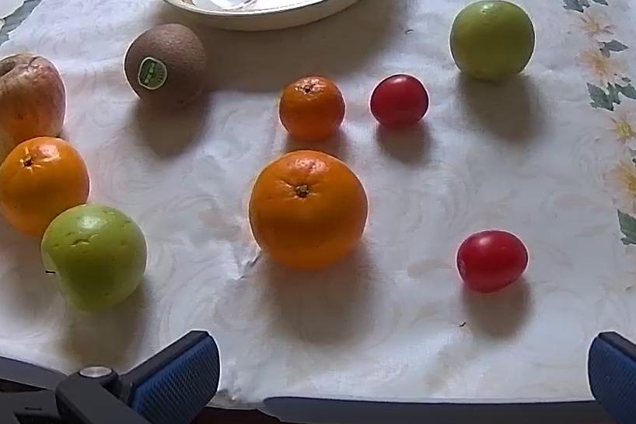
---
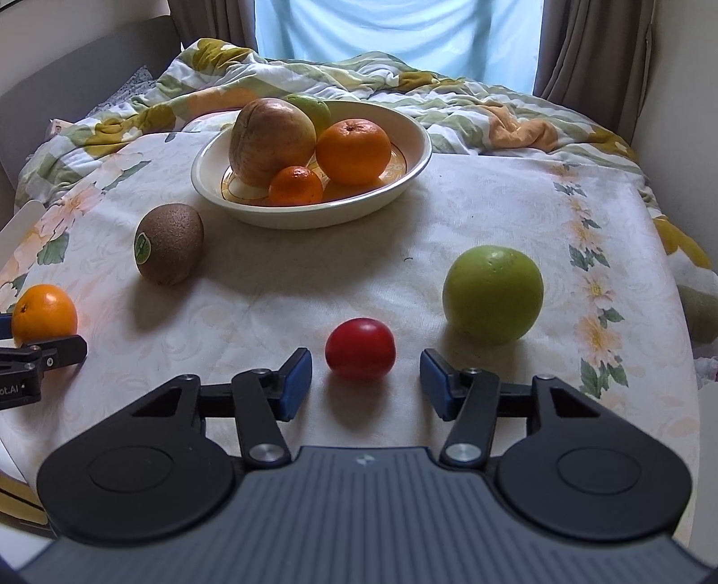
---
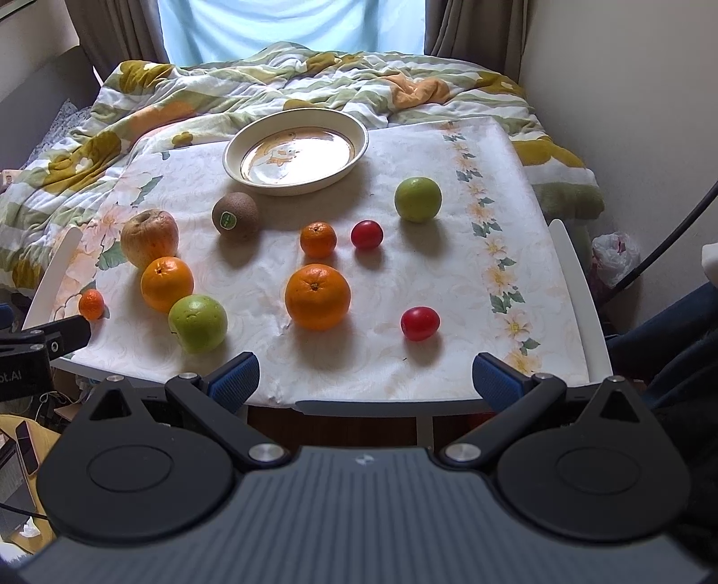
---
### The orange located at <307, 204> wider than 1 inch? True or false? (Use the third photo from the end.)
True.

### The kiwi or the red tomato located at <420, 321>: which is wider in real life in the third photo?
The kiwi.

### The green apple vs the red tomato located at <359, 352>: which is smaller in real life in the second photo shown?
The red tomato.

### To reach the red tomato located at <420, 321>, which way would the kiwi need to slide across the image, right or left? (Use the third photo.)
Right.

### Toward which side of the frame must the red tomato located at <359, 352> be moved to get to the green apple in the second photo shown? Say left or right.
Right.

